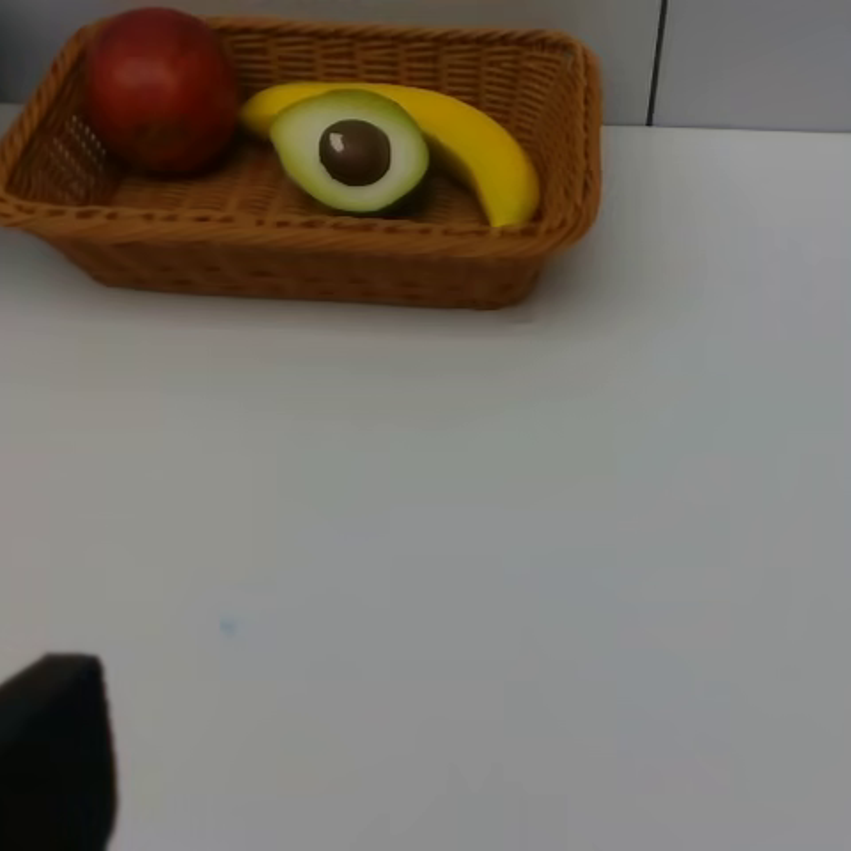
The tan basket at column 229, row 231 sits 19.2 in from the camera.
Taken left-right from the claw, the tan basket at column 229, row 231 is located 5.0 in to the left.
